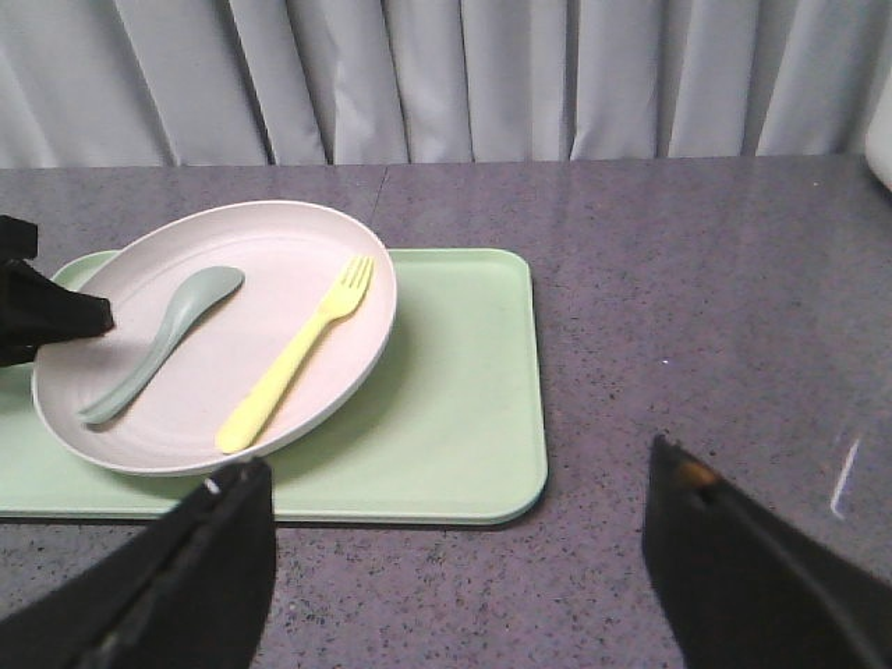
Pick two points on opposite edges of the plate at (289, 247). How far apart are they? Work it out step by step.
Real size ≈ 22.9 cm
Opposite edges: (46, 425), (388, 254)
Apparent size = √((388 - 46)² + (425 - 254)²) = 382 px
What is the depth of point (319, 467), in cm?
38.5
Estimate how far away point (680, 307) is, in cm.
49.6
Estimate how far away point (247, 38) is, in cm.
67.2
